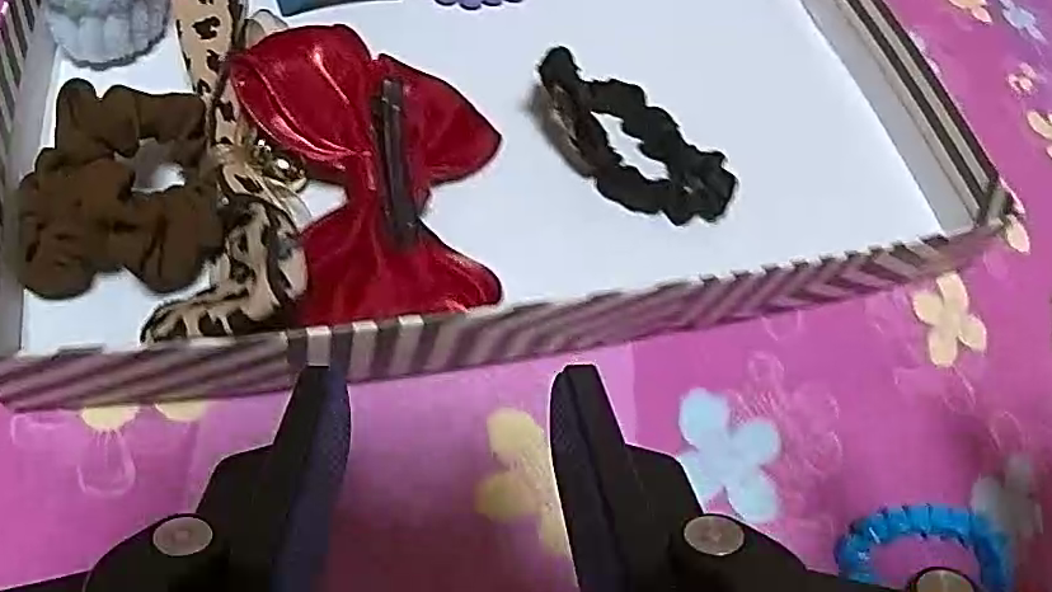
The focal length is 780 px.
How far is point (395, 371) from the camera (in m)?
0.19
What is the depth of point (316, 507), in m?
0.09
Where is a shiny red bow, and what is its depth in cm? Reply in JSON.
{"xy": [377, 128], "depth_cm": 21.8}
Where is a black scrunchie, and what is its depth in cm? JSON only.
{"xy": [703, 186], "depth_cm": 24.6}
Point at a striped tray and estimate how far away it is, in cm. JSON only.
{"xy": [921, 122], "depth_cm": 27.3}
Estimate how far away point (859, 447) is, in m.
0.21
